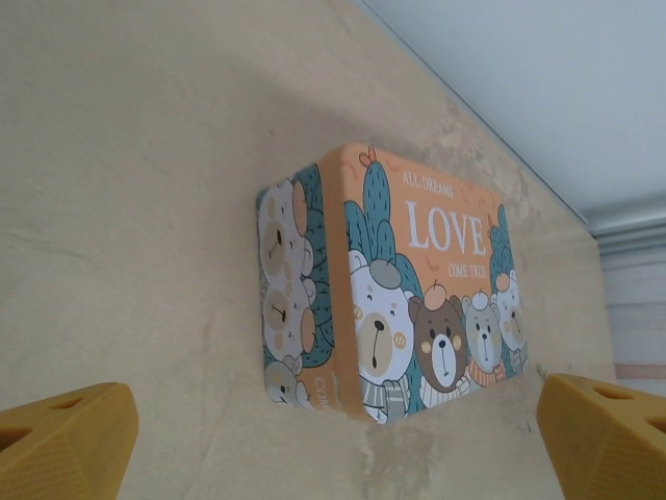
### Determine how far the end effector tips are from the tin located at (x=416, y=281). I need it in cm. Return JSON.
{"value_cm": 12.3}

